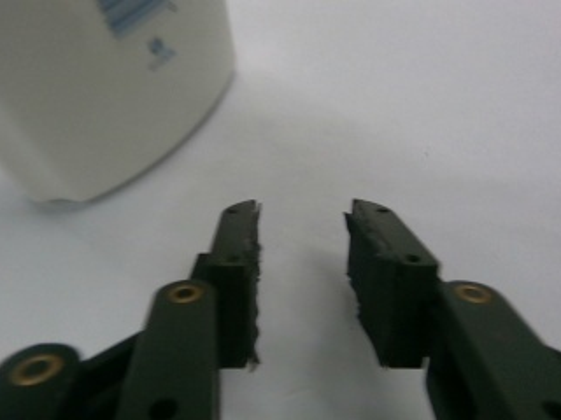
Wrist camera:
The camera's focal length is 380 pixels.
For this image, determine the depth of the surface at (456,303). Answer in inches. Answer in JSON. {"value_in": 2.6}
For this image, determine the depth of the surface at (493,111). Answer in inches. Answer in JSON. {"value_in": 5.8}
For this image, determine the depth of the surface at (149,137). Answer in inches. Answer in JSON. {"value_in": 5.0}
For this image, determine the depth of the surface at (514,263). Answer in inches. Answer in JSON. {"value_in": 4.7}
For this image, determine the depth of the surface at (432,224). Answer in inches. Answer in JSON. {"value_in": 4.9}
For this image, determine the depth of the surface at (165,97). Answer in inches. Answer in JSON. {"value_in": 4.9}
